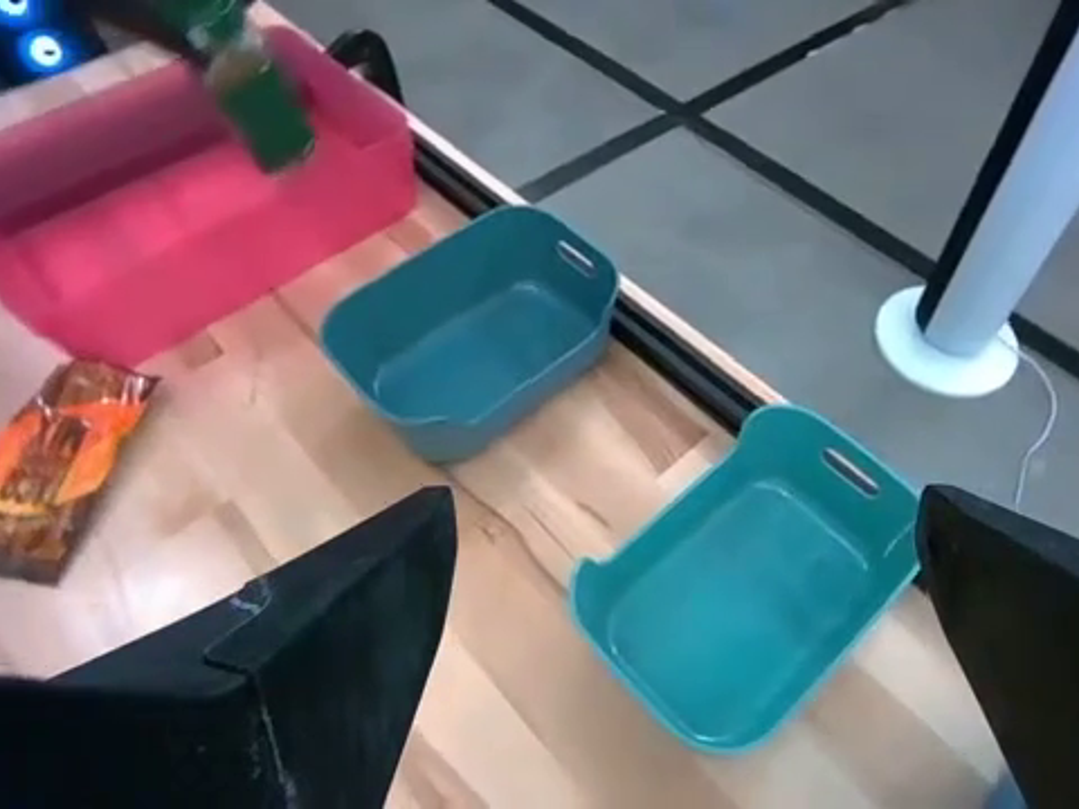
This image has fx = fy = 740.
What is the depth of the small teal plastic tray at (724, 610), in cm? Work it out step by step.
Real span ≈ 15.8 cm
Opposite edges: (633, 691), (868, 456)
Span in the image = √((868 - 633)² + (691 - 456)²) = 332 px
Distance = focal length · real span / span in the image = 740 · 15.8 / 332 = 35.2 cm
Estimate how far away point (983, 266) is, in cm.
130.6
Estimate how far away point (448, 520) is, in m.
0.103
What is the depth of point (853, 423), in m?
1.454
